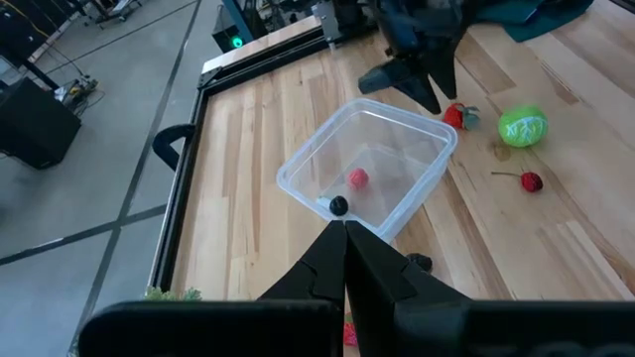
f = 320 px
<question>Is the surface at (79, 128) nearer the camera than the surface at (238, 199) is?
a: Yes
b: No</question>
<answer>b</answer>
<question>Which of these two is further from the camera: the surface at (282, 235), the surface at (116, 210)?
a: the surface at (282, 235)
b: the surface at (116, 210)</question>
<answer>b</answer>
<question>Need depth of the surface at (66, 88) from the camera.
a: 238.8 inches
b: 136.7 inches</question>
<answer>b</answer>
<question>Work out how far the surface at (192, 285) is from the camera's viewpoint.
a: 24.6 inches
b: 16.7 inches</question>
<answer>b</answer>
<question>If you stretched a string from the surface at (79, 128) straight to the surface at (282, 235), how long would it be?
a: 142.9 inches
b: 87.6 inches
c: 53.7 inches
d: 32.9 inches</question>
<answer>a</answer>
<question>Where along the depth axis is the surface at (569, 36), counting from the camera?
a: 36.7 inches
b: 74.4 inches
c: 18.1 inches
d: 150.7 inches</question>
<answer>c</answer>
